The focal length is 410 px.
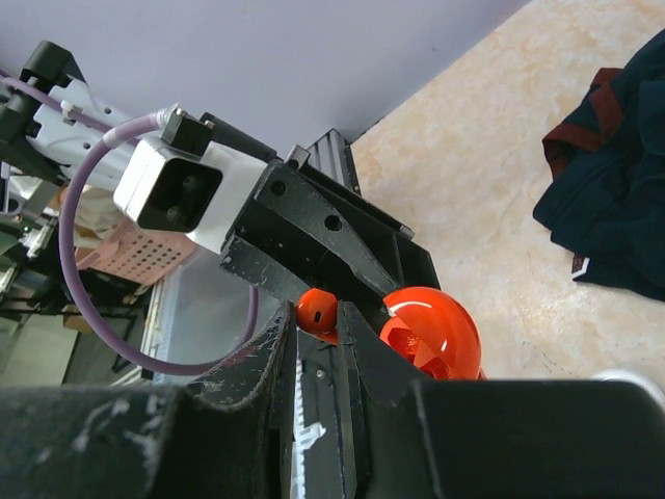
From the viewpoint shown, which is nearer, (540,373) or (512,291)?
(540,373)

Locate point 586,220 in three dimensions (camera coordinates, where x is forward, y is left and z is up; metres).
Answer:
(0.325, -0.205, 0.026)

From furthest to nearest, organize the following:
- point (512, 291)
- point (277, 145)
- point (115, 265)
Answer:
point (115, 265) → point (277, 145) → point (512, 291)

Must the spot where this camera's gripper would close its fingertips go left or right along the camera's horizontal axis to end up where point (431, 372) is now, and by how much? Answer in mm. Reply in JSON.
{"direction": "right", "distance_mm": 41}

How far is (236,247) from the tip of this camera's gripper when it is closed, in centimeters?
7.7

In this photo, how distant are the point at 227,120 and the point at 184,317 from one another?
1.290 ft

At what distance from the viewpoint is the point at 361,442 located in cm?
5.9

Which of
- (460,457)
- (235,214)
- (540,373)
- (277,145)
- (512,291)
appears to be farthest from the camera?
(277,145)

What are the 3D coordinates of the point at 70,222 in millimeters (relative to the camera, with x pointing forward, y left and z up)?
(229, 149, 17)

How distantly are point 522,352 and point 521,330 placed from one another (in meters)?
0.021

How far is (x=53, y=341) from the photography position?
12.336 feet

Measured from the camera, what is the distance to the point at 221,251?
213 mm

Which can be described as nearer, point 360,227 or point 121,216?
point 360,227

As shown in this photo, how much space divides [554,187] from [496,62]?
26.9cm

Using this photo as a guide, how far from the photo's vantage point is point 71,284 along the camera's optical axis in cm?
22.5

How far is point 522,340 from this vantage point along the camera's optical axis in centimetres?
35.8

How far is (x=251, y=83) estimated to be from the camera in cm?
66.6

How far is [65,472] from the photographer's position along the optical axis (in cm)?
2.9

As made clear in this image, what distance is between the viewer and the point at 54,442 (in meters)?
0.030

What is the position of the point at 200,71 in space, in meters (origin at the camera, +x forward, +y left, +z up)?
(0.641, 0.210, 0.288)

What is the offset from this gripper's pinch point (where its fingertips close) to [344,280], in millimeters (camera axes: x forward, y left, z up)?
(77, -10, 5)

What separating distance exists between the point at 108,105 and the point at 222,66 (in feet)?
1.099

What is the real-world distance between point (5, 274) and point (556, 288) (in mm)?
3434

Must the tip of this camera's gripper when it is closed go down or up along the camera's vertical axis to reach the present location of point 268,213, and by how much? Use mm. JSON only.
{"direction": "up", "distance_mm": 41}

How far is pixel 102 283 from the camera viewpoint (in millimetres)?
2971

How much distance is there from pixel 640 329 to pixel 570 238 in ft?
0.274

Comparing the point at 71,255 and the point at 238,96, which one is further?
the point at 238,96
